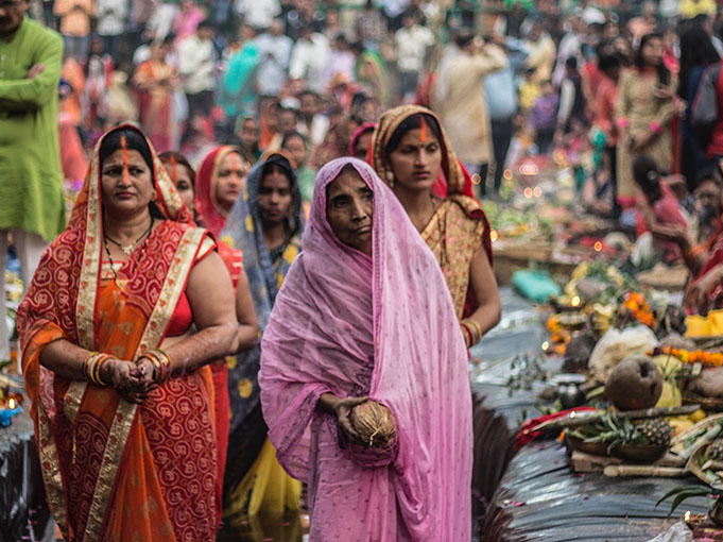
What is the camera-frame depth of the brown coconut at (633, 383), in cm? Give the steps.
Edges: (605, 383), (663, 383)
Actual size across the view: about 24.1 cm
Size in the image = 663 - 605 = 58 px
Focal length: about 1340 px
Distance from the camera = focal length * actual size / size in the image = 1340 * 24.1 / 58 = 556.8 cm
